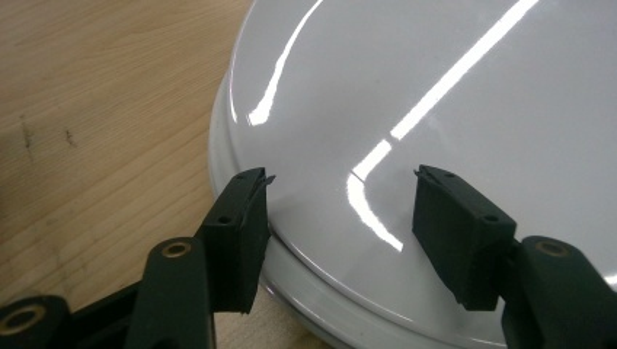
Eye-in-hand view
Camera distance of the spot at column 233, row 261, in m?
0.068 metres.

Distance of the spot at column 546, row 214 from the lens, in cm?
9.7 centimetres.

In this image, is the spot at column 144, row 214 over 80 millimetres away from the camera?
Yes.

